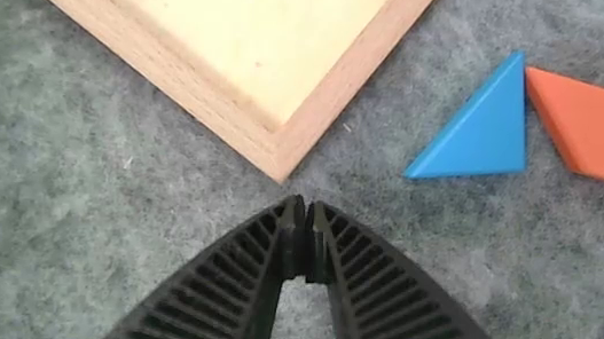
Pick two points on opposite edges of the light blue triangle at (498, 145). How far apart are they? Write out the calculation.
Actual size ≈ 2.5 cm
Edge pixels: (459, 110), (524, 168)
Apparent size = √((524 − 459)² + (168 − 110)²) = 87 px
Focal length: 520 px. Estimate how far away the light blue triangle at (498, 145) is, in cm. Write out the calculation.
Depth = focal length × actual size / apparent size = 520 × 2.5 / 87 = 14.9 cm
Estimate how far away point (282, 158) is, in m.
0.142
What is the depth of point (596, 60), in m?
0.162
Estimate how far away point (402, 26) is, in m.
0.148
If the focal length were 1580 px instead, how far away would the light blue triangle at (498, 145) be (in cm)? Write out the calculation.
Depth = focal length × actual size / apparent size = 1580 × 2.5 / 87 = 45.4 cm
